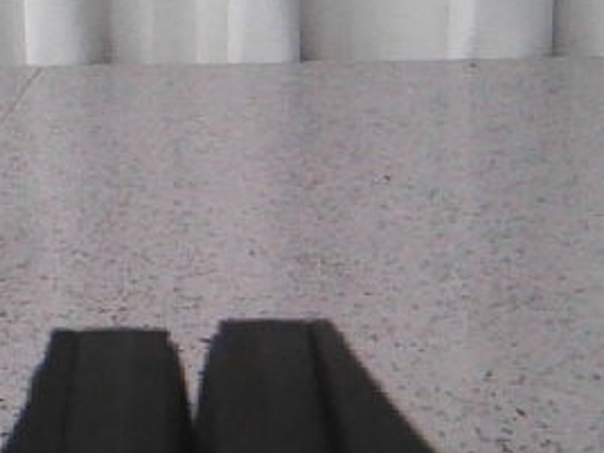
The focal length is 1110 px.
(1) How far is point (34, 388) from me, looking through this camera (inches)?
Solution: 3.7 inches
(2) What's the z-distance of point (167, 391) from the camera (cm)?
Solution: 9.4 centimeters
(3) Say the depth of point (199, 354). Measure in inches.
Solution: 15.2 inches
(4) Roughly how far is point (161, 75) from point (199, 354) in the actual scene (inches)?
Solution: 13.3 inches
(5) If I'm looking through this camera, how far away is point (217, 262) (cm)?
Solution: 45.1 centimeters
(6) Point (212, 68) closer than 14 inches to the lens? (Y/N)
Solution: N
